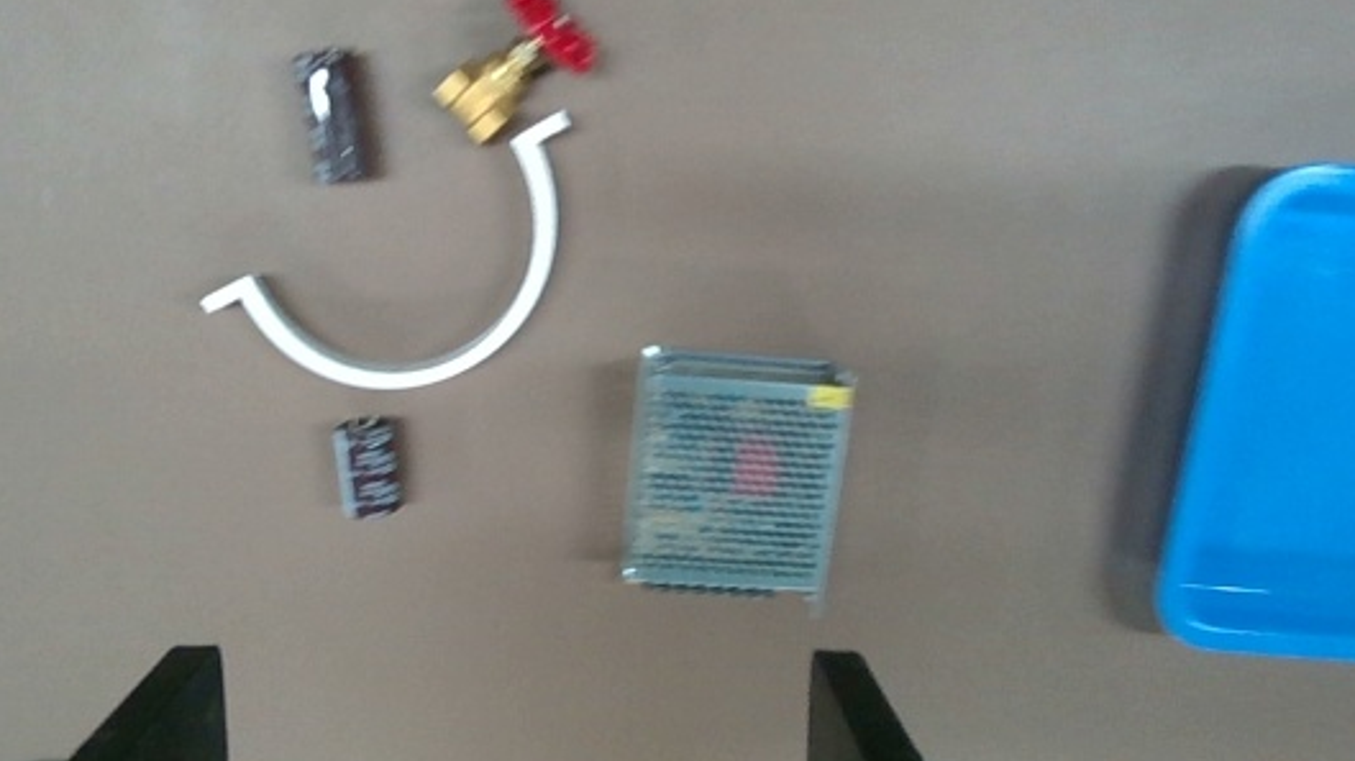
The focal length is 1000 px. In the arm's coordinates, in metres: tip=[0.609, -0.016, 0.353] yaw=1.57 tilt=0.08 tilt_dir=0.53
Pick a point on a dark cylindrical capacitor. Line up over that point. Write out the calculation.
Dark cylindrical capacitor: pixel (362, 444)
Where the gripper would land: (530, 339)
Offset right in the image ≈ -0.086 m
Offset up in the image ≈ -0.048 m
Image right, in the arm's axes = (cos(yaw), sin(yaw)) = (cos(1.57), sin(1.57)) = (0.001, 1.000)
Image up, in the arm's axes = (-sin(yaw), cos(yaw)) = (-1.000, 0.001)
Move = offset right * image right + offset up * image up = -0.086 * (0.001, 1.000) + (-0.048) * (-1.000, 0.001) = (0.048, -0.086) m
Target = tip + move = (0.609, -0.016) + (0.048, -0.086) = (0.657, -0.102) m
Length of the move = sqrt(0.048^2 + (-0.086)^2) = 0.098 m
Lined up already (within 0.02 m)? 0.098 >= 0.02, so no
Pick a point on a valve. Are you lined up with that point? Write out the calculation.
Valve: pixel (482, 93)
Where the gripper would land: (530, 339)
Offset right in the image ≈ -0.019 m
Offset up in the image ≈ 0.124 m
Image right, in the arm's axes = (cos(yaw), sin(yaw)) = (cos(1.57), sin(1.57)) = (0.001, 1.000)
Image up, in the arm's axes = (-sin(yaw), cos(yaw)) = (-1.000, 0.001)
Move = offset right * image right + offset up * image up = -0.019 * (0.001, 1.000) + 0.124 * (-1.000, 0.001) = (-0.124, -0.019) m
Target = tip + move = (0.609, -0.016) + (-0.124, -0.019) = (0.485, -0.035) m
Length of the move = sqrt((-0.124)^2 + (-0.019)^2) = 0.125 m
Lined up (within 0.02 m)? 0.125 >= 0.02, so no
